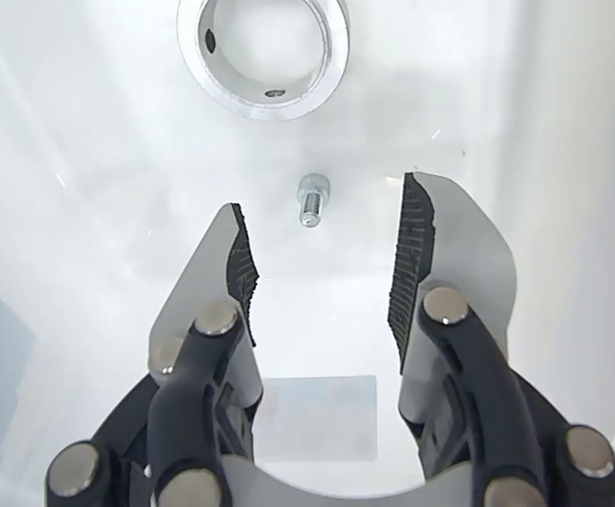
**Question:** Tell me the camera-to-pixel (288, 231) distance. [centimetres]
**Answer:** About 18.8 cm

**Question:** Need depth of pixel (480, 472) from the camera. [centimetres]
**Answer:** About 6.2 cm

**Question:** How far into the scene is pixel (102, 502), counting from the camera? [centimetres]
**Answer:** About 6.9 cm

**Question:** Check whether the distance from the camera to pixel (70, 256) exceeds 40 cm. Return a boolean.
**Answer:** False

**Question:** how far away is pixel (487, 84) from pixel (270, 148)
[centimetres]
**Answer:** About 8.0 cm

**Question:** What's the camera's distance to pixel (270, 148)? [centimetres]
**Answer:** About 16.1 cm

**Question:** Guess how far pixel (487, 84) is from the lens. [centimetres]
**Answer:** About 13.4 cm

